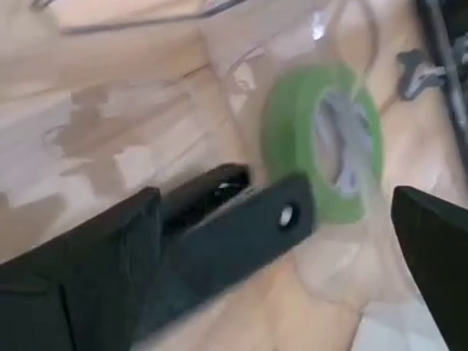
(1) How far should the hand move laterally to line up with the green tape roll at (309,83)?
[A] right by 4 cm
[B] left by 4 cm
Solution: A
